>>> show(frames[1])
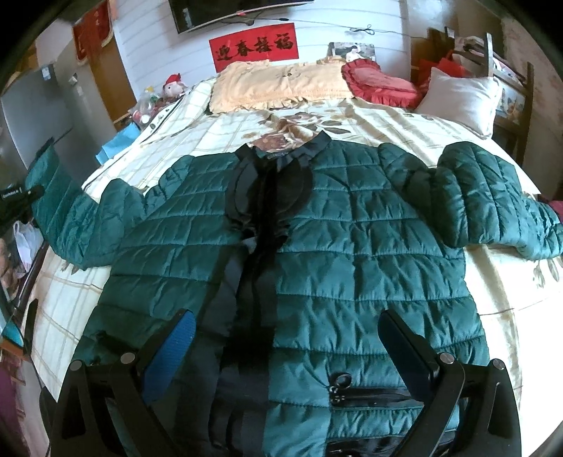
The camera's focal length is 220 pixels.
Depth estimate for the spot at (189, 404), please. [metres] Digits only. 0.121
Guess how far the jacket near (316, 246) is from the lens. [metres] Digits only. 0.209
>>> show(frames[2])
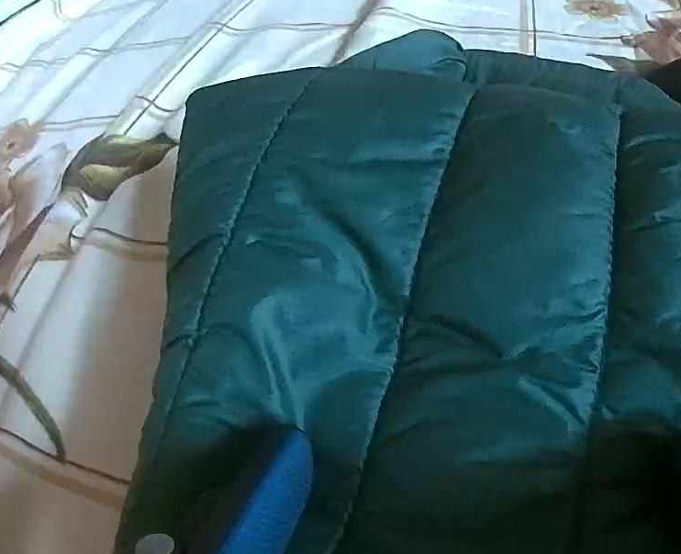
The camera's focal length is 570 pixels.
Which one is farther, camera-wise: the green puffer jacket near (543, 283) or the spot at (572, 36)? spot at (572, 36)
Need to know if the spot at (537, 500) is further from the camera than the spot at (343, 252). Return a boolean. false
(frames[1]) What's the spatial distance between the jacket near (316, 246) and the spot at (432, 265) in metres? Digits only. 0.119
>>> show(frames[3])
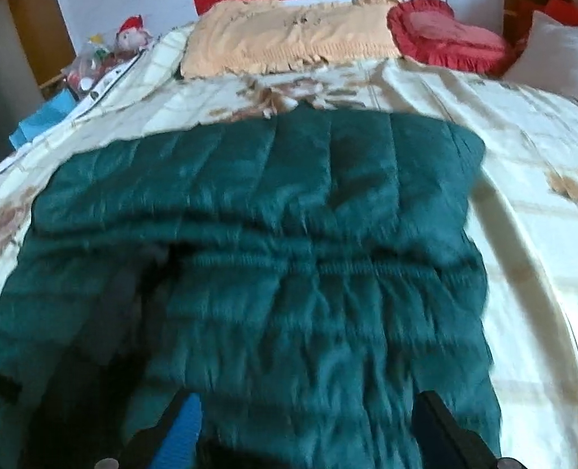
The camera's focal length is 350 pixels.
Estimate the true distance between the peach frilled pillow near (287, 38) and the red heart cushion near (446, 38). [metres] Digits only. 0.433
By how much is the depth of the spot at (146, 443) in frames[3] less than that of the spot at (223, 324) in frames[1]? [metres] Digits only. 0.098
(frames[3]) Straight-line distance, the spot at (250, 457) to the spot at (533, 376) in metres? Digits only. 0.172
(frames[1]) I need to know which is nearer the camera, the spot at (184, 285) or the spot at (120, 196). spot at (184, 285)
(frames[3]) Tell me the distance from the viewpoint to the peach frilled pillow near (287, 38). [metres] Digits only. 0.887
